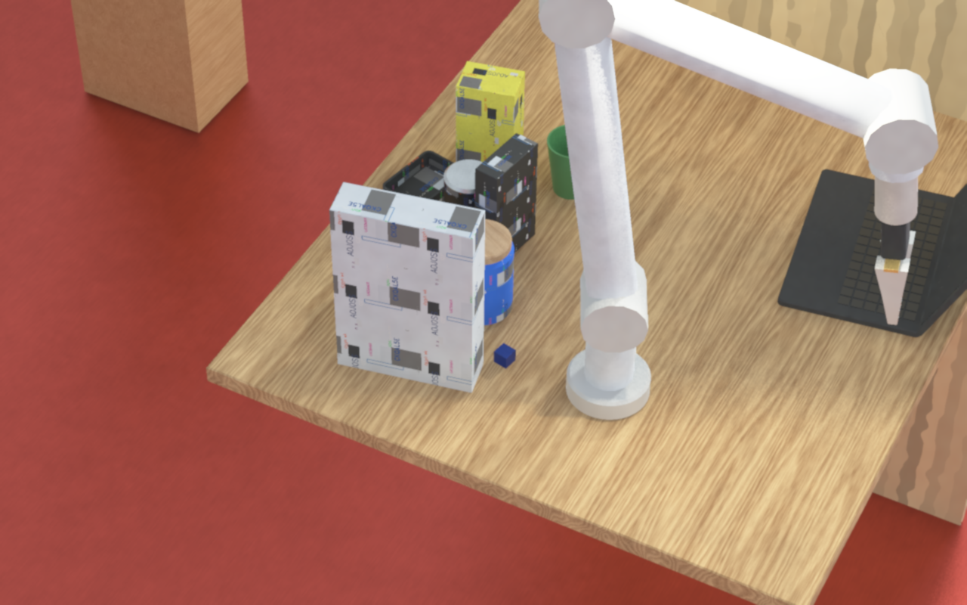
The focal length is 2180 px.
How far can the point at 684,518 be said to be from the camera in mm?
2846

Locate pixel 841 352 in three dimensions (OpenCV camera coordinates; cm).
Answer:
(50.3, 7.1, 306.3)

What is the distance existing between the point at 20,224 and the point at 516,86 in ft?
5.586

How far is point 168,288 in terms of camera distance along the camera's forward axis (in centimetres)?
444.5

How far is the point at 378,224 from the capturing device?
282.8 centimetres

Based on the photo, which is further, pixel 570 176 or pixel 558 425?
pixel 570 176

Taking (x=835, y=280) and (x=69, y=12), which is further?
(x=69, y=12)

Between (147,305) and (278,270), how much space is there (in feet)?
0.912

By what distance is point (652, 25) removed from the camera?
2.531 meters

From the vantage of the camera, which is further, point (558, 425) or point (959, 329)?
point (959, 329)

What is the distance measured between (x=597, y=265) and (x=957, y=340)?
45.23 inches

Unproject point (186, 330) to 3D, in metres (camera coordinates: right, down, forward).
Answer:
(-0.593, 0.055, 4.361)

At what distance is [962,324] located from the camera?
3.700m

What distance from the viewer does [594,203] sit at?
8.929ft

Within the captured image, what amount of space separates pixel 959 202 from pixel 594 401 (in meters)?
0.688

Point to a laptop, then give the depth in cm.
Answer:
(852,249), 319.8 cm

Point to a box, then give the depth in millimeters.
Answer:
(510, 187), 3096 millimeters

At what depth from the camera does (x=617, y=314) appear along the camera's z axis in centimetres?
283.6

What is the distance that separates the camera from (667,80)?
3.494 metres
